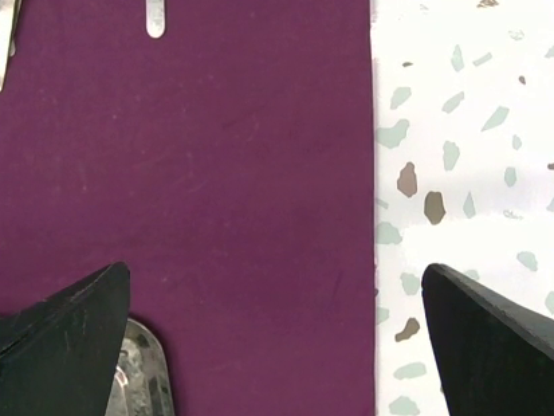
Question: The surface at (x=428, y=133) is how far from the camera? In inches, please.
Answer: 12.2 inches

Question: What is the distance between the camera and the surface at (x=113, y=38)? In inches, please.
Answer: 12.6 inches

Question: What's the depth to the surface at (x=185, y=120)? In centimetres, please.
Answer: 32.6 centimetres

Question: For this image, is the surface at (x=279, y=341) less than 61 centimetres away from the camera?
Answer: yes

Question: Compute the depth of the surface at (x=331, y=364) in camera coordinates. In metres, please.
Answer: 0.346 metres

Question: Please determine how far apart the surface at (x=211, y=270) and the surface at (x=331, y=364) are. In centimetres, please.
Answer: 10.1 centimetres

